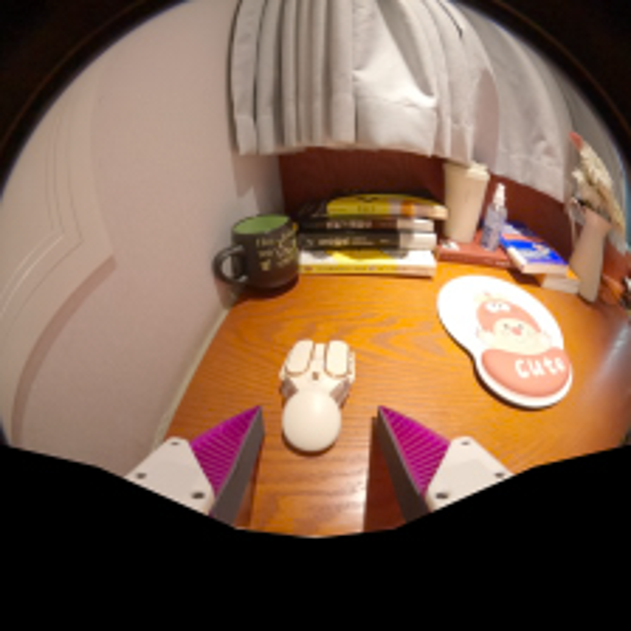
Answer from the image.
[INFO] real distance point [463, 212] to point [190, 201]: 0.434 metres
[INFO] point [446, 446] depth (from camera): 0.091 metres
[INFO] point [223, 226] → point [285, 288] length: 0.128 metres
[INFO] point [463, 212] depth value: 0.361 metres
